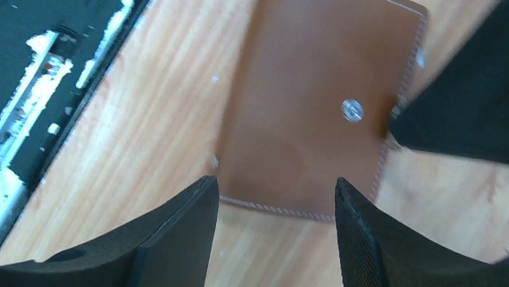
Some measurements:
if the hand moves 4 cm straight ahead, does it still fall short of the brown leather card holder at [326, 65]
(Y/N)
Y.

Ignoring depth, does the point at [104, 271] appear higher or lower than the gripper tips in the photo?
Lower.

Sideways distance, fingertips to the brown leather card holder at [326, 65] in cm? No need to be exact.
2 to the right

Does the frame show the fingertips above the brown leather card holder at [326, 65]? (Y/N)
N.

